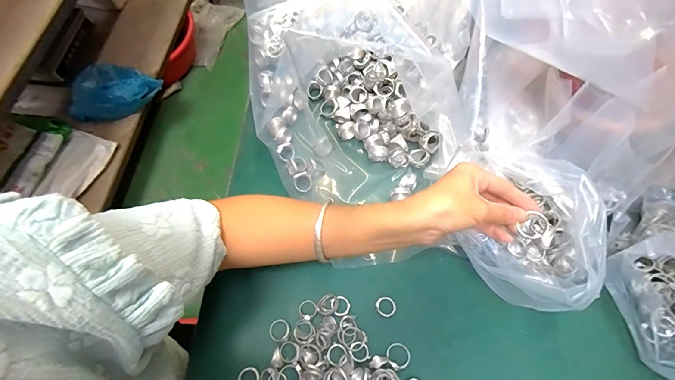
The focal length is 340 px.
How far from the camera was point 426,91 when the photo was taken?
476 millimetres

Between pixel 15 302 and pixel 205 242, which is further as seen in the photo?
pixel 205 242

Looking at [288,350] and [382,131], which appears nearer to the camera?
[288,350]

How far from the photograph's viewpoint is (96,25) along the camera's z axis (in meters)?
1.197

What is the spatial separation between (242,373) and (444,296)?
241 millimetres

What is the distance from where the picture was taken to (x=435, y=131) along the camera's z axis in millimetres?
453

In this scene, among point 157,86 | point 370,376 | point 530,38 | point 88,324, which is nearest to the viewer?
point 88,324

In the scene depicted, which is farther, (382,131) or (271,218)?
(382,131)

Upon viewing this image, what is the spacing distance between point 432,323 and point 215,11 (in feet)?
5.095

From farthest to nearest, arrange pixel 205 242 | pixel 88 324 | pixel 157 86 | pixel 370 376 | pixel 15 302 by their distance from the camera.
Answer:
pixel 157 86
pixel 370 376
pixel 205 242
pixel 88 324
pixel 15 302

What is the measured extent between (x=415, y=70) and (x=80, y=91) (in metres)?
1.030

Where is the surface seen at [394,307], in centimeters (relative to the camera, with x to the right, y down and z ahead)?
(6.5, 13.5, 38.8)

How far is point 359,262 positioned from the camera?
0.414 meters

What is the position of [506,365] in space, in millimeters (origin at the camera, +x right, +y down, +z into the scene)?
(185, 192, 377)

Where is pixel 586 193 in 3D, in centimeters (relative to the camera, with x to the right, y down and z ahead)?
(21.7, 0.3, 30.3)

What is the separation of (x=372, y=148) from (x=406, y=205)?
17.2 centimetres

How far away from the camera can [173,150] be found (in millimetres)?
1279

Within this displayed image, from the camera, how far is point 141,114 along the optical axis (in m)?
1.087

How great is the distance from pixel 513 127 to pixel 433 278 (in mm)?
231

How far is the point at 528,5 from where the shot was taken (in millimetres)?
417

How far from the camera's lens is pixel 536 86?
18.96 inches

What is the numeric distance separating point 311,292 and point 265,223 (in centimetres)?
12.5

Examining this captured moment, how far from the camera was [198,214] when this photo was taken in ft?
0.996
